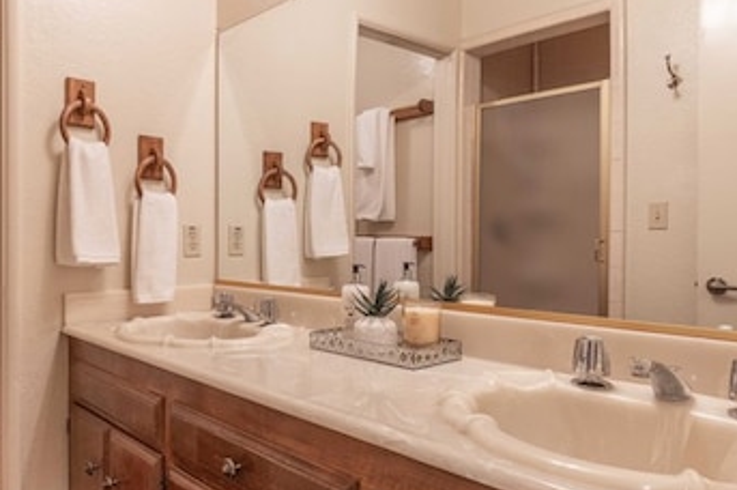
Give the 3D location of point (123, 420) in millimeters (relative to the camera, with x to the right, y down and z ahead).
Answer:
(-610, 432, 1350)

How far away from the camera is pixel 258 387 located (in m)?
0.99

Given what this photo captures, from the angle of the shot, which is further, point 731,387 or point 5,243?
point 5,243

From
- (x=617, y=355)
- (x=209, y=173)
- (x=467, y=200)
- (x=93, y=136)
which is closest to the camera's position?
(x=617, y=355)

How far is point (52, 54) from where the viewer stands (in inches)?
61.6

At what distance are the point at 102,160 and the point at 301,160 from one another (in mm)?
598

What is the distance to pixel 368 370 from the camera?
3.82ft

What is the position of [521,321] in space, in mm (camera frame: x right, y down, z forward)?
(305, 159, 1256)

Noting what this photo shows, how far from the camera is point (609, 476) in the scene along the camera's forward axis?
642mm

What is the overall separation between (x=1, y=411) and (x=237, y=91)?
1.25 meters

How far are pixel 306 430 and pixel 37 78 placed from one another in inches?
51.2

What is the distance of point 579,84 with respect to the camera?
1.23 m

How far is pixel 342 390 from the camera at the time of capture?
39.4 inches

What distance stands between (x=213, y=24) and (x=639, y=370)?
170 cm

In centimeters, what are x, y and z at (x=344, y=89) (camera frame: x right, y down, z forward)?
(-8, -45, 167)

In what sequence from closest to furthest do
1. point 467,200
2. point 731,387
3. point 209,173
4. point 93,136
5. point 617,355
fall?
1. point 731,387
2. point 617,355
3. point 467,200
4. point 93,136
5. point 209,173

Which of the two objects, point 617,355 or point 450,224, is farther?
point 450,224

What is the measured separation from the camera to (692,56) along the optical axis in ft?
3.65

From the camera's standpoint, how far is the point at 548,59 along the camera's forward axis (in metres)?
1.26

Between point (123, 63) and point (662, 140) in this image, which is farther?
point (123, 63)

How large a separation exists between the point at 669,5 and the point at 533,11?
26cm

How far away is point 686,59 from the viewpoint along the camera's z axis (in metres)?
1.12

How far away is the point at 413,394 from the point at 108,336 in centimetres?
92
